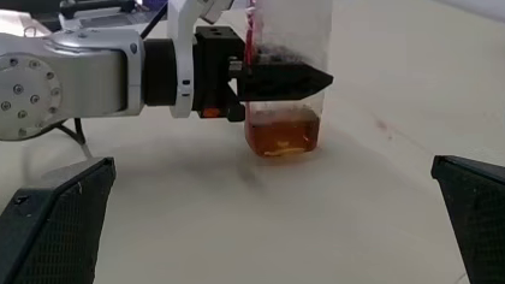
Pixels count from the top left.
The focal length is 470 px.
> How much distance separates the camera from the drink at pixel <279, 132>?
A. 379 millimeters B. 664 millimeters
A
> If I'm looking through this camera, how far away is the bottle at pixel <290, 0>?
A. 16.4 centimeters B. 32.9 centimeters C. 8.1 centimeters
B
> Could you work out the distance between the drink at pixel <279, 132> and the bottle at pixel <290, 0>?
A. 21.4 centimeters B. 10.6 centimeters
B
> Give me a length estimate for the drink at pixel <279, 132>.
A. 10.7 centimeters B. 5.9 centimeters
B
